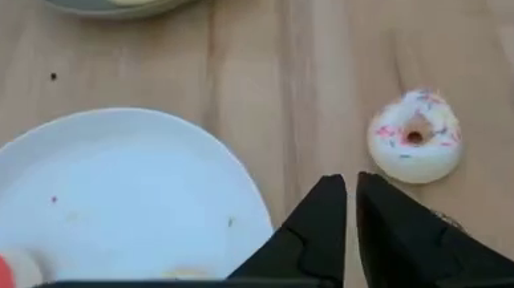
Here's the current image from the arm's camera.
Q: how far left-right is the whitish-pink donut @ (415, 136) relative to the hand
A: 4.9 centimeters right.
Q: How far forward, along the gripper's axis, is the whitish-pink donut @ (415, 136) from the tips of the jaws?
A: 11.8 centimeters.
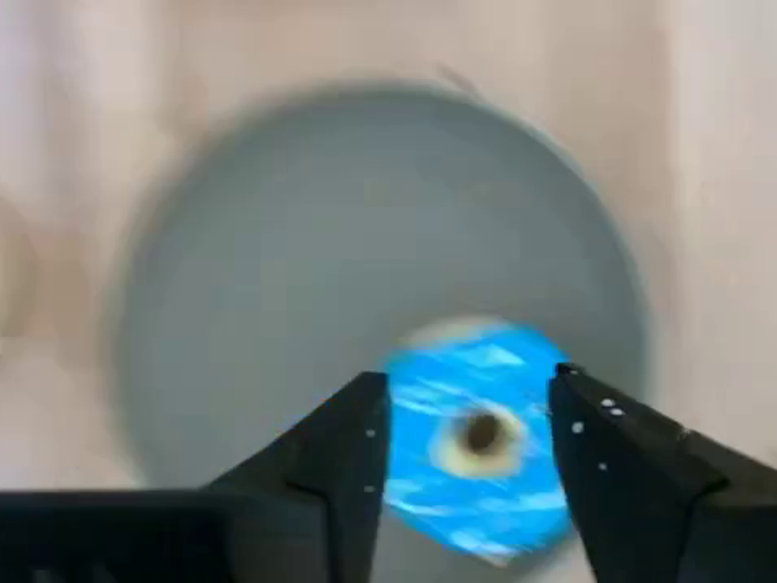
Q: how far left-right is the larger blue donut @ (471, 439) relative to the hand
A: 0.8 centimeters right.
Q: How far forward, along the gripper's axis, is the grey plate @ (222, 324) from the tips of the jaws?
A: 9.4 centimeters.
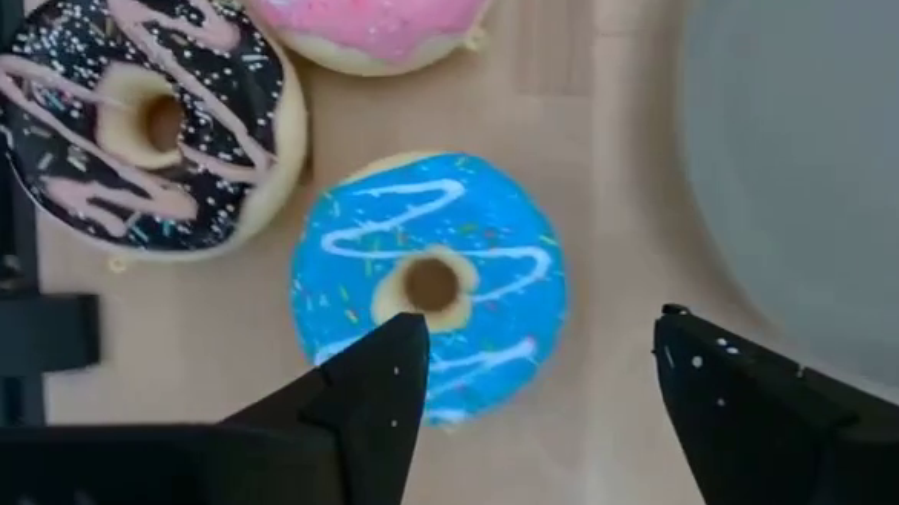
Q: how far left-right is the grey plate @ (846, 160) relative to the hand
A: 10.6 centimeters right.
Q: How far forward, along the gripper's axis, is the pink donut @ (376, 6) from the tips of the jaws?
A: 5.2 centimeters.
